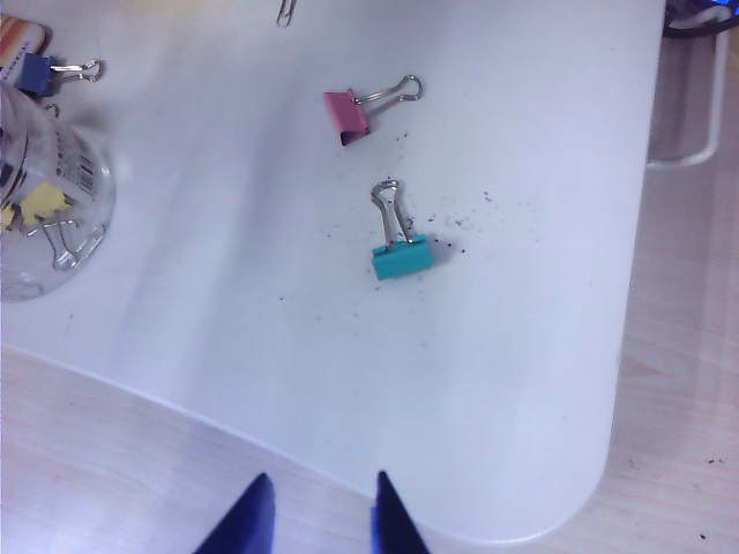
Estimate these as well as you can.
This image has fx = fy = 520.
To swap the teal clip at pixel (404, 256) and the blue clip at pixel (37, 74), which way should someone at the camera slide the teal clip at pixel (404, 256), left or right?
Options: right | left
left
Which appears later when sweeping across the photo from left to right, the teal clip at pixel (404, 256) or the blue clip at pixel (37, 74)?
Options: the teal clip | the blue clip
the teal clip
